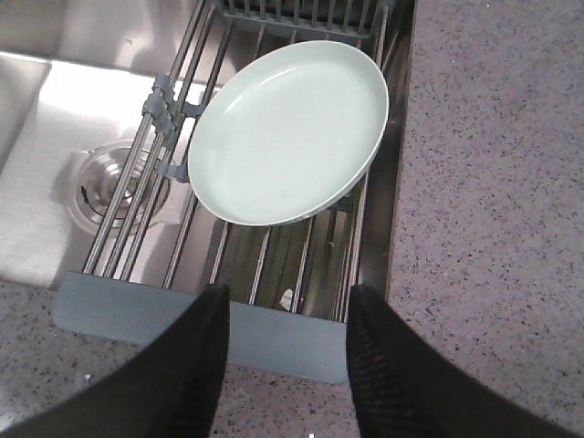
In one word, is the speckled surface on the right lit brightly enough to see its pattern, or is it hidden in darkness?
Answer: Visible
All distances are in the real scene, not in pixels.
Kindly provide the distance between the spot at pixel [510, 240] and the spot at pixel [257, 62].
Answer: About 26.8 centimeters.
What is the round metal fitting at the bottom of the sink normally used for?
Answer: It is normally used to let water drain out of the sink.
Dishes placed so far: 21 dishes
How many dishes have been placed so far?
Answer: So far, 21 dishes have been placed.
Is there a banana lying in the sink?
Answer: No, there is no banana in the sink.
what is distance of the plate located at [292, 127] to the camera
Answer: About 40.1 centimeters.
